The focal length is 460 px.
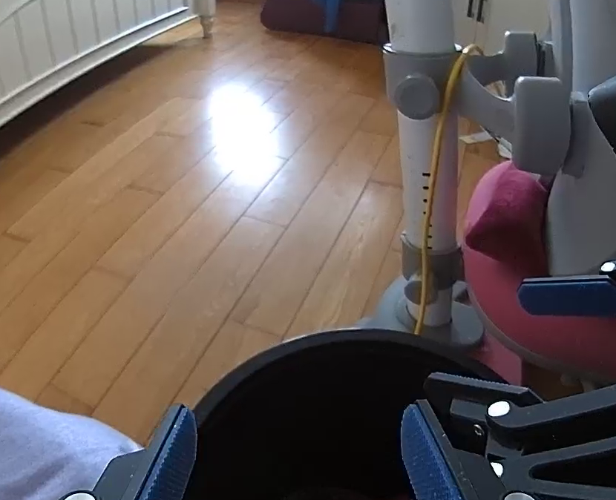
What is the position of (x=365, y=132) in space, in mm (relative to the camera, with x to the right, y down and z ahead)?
(192, -396, 1495)

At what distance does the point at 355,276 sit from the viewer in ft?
3.245

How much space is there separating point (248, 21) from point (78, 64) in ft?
4.354

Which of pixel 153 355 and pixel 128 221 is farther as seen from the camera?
pixel 128 221

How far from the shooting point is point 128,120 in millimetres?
1546

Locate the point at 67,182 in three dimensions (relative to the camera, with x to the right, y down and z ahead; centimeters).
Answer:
(-72.5, -22.2, 124.8)

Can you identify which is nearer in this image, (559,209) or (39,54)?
(559,209)

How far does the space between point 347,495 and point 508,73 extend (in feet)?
1.816

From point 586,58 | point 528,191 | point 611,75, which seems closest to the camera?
point 611,75

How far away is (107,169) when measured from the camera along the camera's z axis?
129.9cm

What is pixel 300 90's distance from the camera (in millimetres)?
1744

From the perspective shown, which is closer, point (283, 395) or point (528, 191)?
point (283, 395)

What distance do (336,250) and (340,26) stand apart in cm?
166.2

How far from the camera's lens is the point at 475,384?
0.482ft

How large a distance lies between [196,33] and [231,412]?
2587 mm

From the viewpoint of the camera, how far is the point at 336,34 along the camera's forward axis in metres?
2.255

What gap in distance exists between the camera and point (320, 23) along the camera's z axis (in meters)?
2.238

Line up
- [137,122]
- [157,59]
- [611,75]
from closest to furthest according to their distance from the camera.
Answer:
[611,75] → [137,122] → [157,59]

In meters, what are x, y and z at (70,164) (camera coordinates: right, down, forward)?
(-0.761, -0.297, 1.326)

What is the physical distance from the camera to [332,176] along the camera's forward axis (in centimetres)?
127.7

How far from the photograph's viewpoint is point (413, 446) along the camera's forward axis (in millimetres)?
102

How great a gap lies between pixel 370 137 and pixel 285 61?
792 millimetres

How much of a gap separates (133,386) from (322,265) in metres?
0.478
